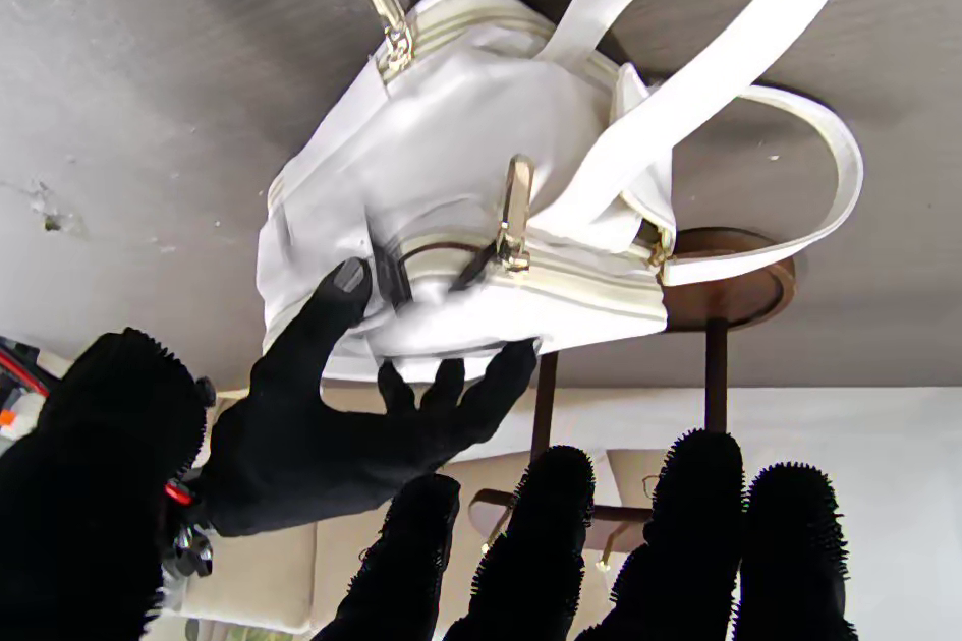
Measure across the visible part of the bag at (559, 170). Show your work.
Physical size ~ 13.6 cm
Opposite edges: (559, 23), (559, 348)
Size in pixels = 348 - 23 = 325 px
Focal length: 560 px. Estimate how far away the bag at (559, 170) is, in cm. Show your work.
Depth = focal length * physical size / size in pixels = 560 * 13.6 / 325 = 23.4 cm
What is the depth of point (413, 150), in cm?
24.3
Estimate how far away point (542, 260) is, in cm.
22.6
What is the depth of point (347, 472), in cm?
25.1
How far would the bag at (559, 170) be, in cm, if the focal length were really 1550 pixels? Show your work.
Depth = focal length * physical size / size in pixels = 1550 * 13.6 / 325 = 64.9 cm
